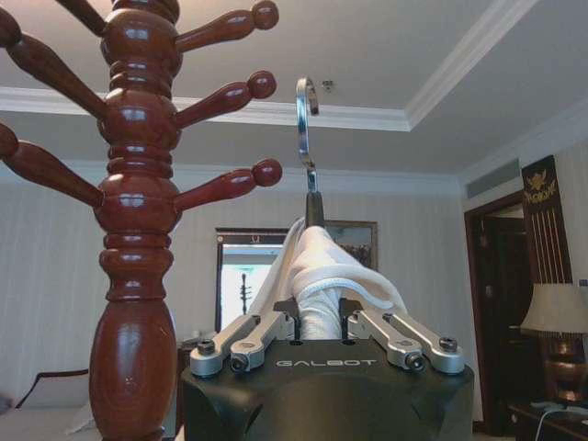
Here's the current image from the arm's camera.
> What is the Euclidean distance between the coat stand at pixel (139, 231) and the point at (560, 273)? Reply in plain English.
As the crow flies, the coat stand at pixel (139, 231) to the point at (560, 273) is 301.1 cm.
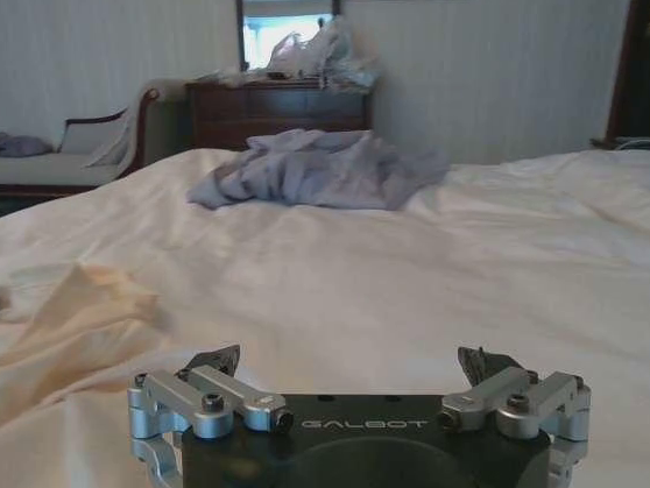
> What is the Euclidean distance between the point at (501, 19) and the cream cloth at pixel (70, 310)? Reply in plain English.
As the crow flies, the point at (501, 19) to the cream cloth at pixel (70, 310) is 323.5 cm.
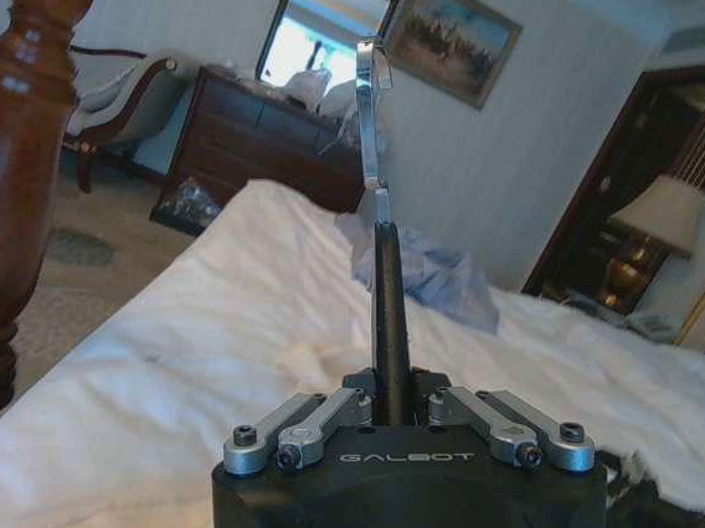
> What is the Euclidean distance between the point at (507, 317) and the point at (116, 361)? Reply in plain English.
As the crow flies, the point at (507, 317) to the point at (116, 361) is 112.9 cm.
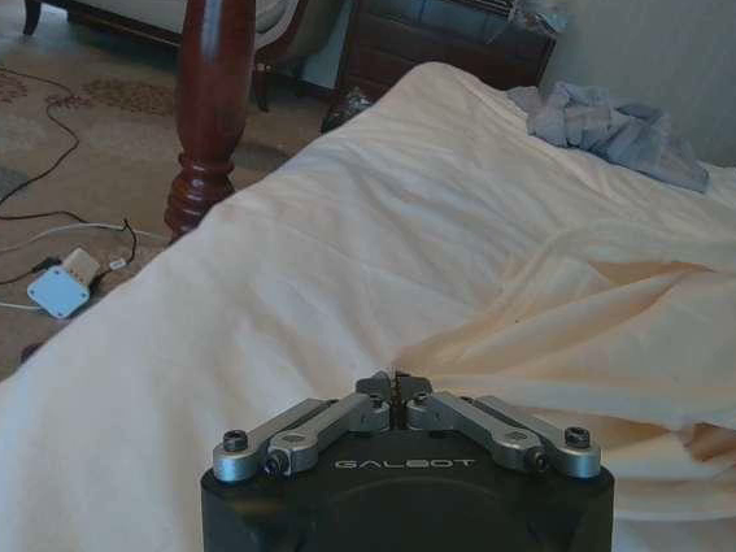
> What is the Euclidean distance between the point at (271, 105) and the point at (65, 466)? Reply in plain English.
As the crow flies, the point at (271, 105) to the point at (65, 466) is 316.1 cm.
